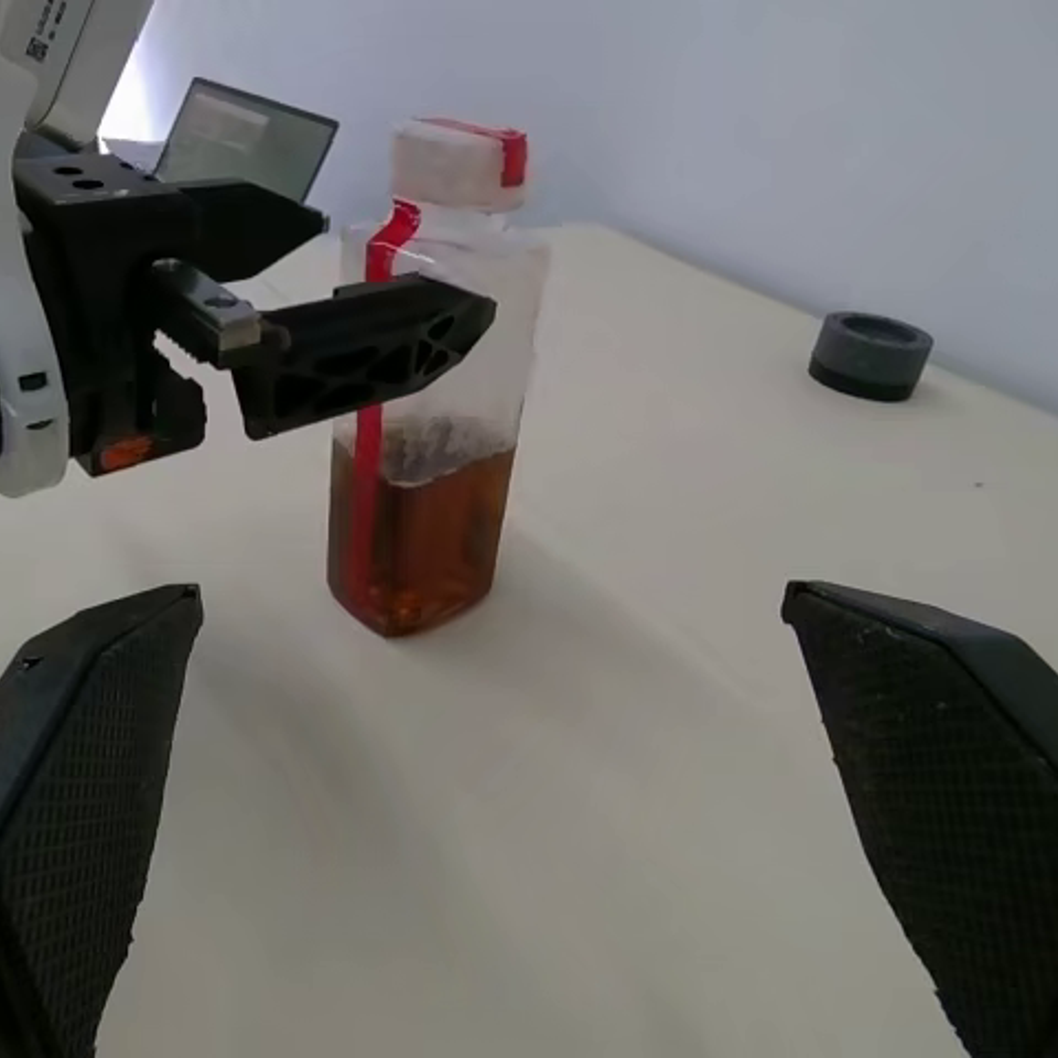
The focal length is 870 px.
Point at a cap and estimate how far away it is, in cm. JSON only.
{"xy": [450, 164], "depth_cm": 22.1}
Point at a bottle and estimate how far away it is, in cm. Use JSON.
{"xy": [422, 463], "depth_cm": 26.6}
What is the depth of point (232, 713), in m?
0.260
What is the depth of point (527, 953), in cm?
20.5
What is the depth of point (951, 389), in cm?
54.9
